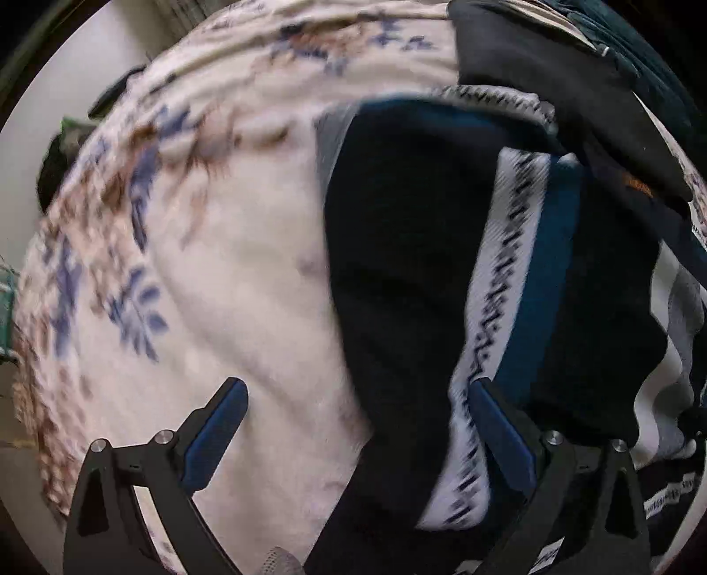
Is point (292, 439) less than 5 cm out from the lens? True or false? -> false
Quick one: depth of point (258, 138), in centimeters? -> Looks like 14.4 cm.
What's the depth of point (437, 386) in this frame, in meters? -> Point (437, 386) sits about 0.102 m away.
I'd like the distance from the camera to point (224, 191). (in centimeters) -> Point (224, 191) sits about 13.8 cm away.
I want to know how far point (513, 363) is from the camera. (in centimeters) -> That's 9.3 cm.
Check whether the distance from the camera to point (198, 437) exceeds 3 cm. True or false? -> true
